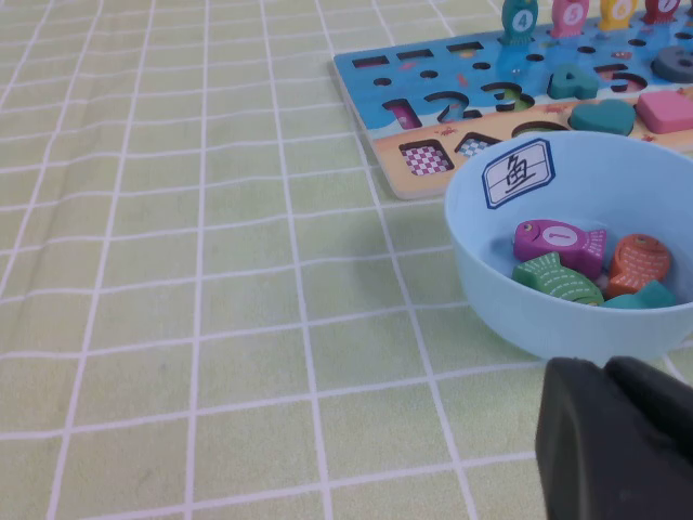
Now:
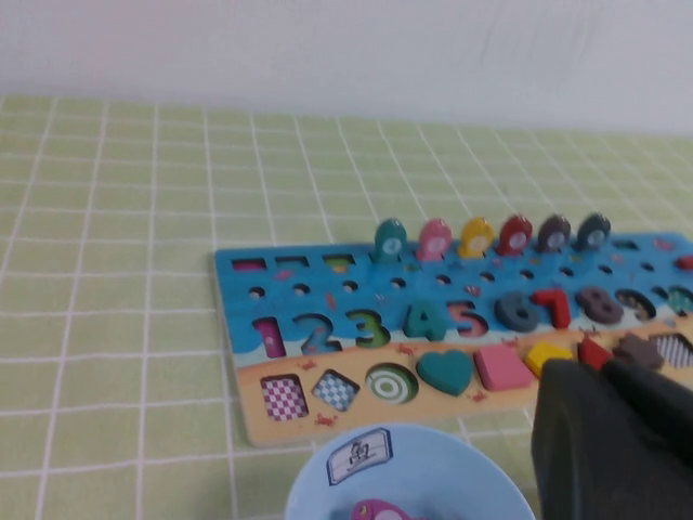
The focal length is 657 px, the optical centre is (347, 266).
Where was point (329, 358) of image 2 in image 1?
[469, 123]
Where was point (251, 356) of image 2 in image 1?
[386, 130]
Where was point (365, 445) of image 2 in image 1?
[523, 162]
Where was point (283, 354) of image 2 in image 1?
[419, 126]
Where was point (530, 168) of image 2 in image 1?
out of view
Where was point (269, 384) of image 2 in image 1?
[408, 151]
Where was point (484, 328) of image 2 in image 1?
[642, 85]
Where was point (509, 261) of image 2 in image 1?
[661, 27]
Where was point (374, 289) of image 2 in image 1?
[508, 66]
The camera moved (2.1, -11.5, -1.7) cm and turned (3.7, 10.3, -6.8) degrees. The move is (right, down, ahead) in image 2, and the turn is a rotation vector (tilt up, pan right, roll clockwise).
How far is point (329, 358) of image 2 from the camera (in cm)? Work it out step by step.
Same point in image 1: (469, 123)
Lens distortion: small
Without the rotation = (469, 123) rotated by (-3.7, -10.3, 6.8) degrees = (362, 177)
Disparity in y = 177 - 358 = -181 px
Pixels from centre = 177 - 266 = -89 px
Depth = (focal length * move down - pixels from centre * move ahead) / disparity = (657 * (-11.5) - (-89) * (-1.7)) / (-181) = (-7555.5 - 151.3) / (-181) = -7706.8 / (-181) = 42.6 cm
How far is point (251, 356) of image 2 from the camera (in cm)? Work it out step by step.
Same point in image 1: (386, 130)
Lens distortion: small
Without the rotation = (386, 130) rotated by (-3.7, -10.3, 6.8) degrees = (281, 172)
Disparity in y = 172 - 356 = -184 px
Pixels from centre = 172 - 266 = -94 px
Depth = (focal length * move down - pixels from centre * move ahead) / disparity = (657 * (-11.5) - (-94) * (-1.7)) / (-184) = (-7555.5 - 159.8) / (-184) = -7715.3 / (-184) = 41.9 cm
